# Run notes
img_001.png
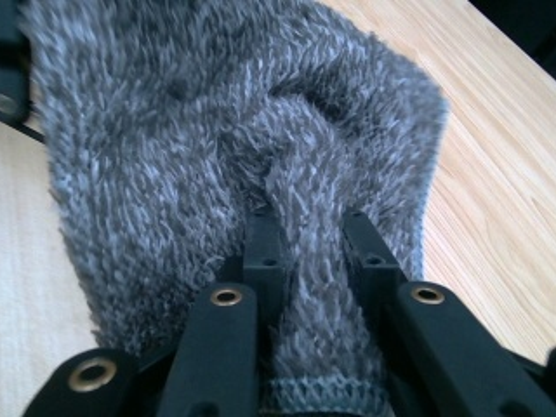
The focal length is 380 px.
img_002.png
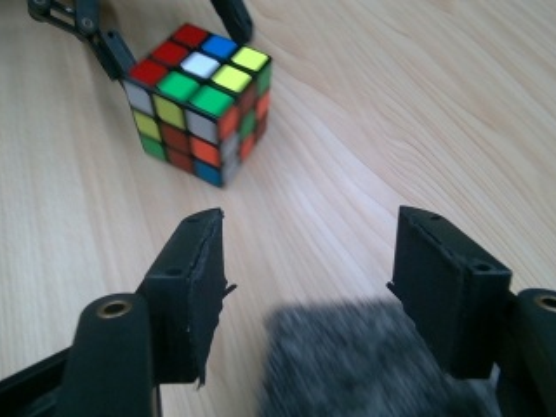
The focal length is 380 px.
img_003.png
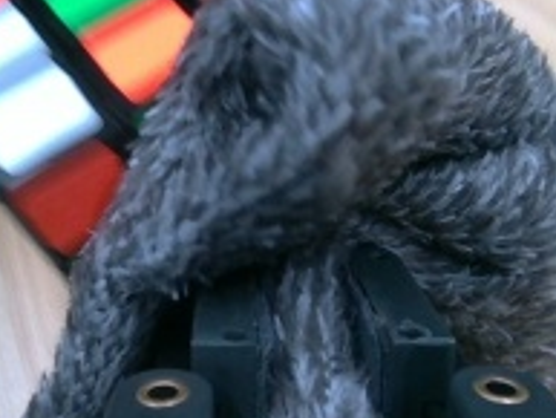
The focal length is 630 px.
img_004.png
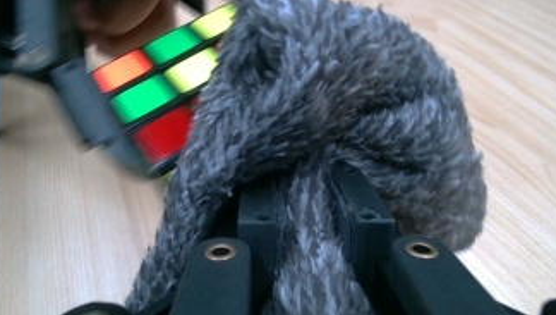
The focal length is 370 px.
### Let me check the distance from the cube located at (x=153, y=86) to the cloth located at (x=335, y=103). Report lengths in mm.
64 millimetres

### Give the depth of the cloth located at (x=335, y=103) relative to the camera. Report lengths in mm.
76 millimetres

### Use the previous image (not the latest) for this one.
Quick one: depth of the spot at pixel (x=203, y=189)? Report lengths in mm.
76 millimetres

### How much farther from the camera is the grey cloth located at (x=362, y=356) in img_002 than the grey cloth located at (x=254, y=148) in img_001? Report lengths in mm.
39 millimetres

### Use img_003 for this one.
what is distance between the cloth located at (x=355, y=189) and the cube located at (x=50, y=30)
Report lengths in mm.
54 millimetres

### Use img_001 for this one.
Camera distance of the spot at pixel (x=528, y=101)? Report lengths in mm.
396 millimetres

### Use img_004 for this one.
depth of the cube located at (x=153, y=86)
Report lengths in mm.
115 millimetres

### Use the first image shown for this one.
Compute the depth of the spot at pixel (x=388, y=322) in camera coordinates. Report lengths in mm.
73 millimetres

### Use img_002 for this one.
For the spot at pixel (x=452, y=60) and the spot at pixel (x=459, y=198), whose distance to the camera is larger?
the spot at pixel (x=452, y=60)

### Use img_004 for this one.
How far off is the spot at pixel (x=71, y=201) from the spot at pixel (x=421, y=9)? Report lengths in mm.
397 millimetres

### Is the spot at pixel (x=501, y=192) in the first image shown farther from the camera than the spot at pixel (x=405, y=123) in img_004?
yep

